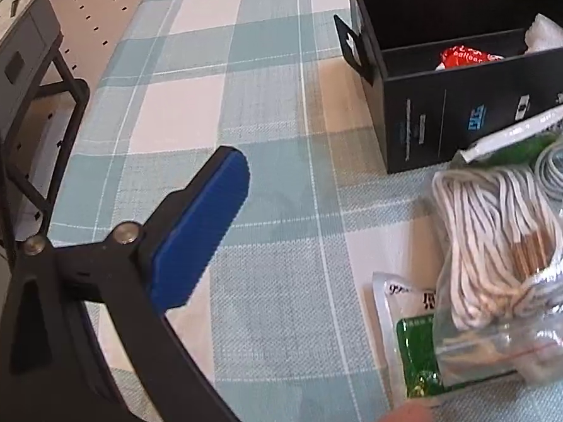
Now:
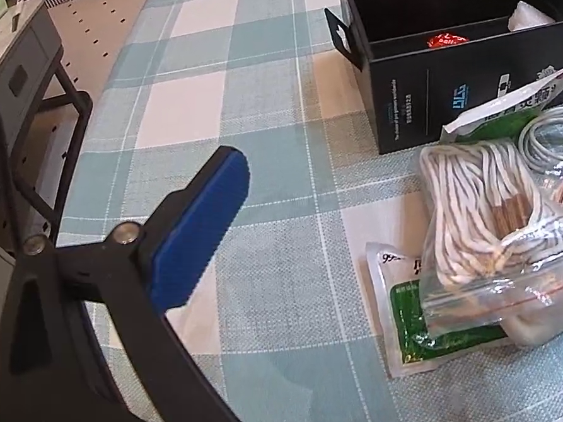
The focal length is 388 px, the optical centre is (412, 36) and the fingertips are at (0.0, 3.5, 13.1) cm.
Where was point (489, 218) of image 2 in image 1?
[507, 255]
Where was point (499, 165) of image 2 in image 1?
[517, 196]
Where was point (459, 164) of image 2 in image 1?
[475, 192]
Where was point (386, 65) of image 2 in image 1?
[401, 84]
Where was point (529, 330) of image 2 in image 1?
[543, 371]
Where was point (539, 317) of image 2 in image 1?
[555, 360]
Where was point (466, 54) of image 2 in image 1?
[485, 75]
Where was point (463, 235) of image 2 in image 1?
[481, 276]
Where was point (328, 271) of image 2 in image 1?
[330, 299]
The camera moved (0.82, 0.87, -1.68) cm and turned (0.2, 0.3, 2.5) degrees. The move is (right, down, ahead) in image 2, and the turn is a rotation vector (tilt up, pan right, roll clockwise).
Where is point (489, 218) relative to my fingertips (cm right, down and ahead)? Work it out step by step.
Same point in image 1: (507, 255)
Lens distortion: too large to triangulate
Depth ≈ 14.6 cm
Right of the camera ≈ 3.2 cm
Down from the camera ≈ 7.5 cm
From the fingertips = (right, down, depth) − fingertips = (3.2, 7.5, 14.6) − (0.0, 3.5, 13.1) = (3.2, 4.0, 1.5) cm
Between the fingers? no
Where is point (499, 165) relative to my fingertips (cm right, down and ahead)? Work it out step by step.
Same point in image 1: (517, 196)
Lens distortion: too large to triangulate
Depth ≈ 18.0 cm
Right of the camera ≈ 4.2 cm
Down from the camera ≈ 6.4 cm
From the fingertips = (right, down, depth) − fingertips = (4.2, 6.4, 18.0) − (0.0, 3.5, 13.1) = (4.2, 2.9, 4.9) cm
Between the fingers? no
